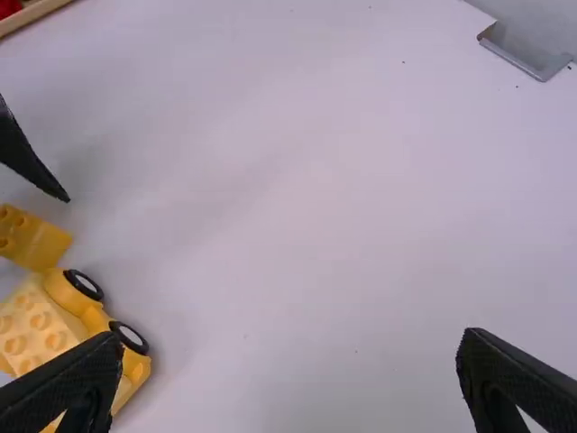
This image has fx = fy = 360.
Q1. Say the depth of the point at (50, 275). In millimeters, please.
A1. 208

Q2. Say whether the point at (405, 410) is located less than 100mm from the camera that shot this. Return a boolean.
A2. false

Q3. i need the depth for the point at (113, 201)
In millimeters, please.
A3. 259

